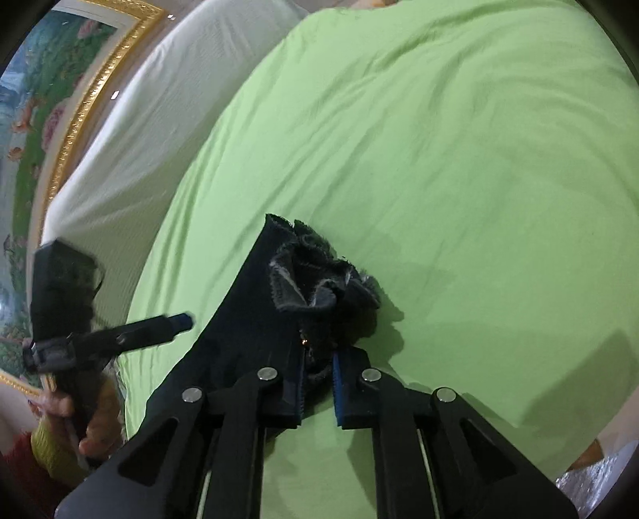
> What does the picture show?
A black two-jawed gripper holds a dark piece of fabric over a light green sheet, with a hand holding another black device at the left and a gold-framed picture behind it.
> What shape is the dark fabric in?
It is crumpled and bunched up at one end, with an irregular outline.
> Camera-to-green bedsheet seen at [459, 140] range (mm)? A rough figure will do.
126
> how far away is the point at [502, 175] from the camera in this shot
(in mm) A rough figure will do.
105
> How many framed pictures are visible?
One.
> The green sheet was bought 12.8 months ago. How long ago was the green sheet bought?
The green sheet was bought 12.8 months ago.
> Please tell me whether the point at [264, 148] or the point at [347, 76] is farther from the camera.
point at [264, 148]
